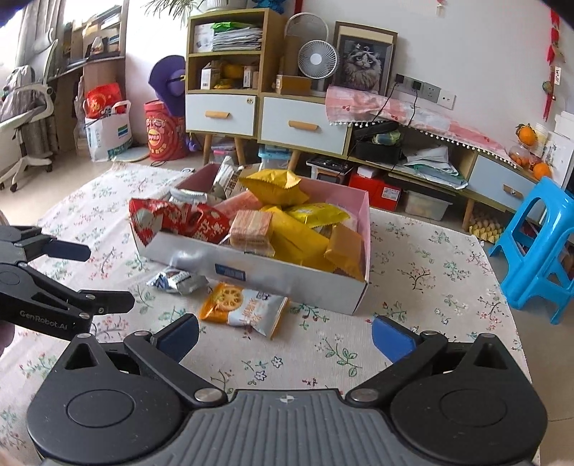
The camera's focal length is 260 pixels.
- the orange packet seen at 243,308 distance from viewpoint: 23 centimeters
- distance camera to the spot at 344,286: 23 centimeters
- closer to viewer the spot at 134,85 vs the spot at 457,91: The spot at 457,91
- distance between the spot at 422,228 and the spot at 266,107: 88 centimeters
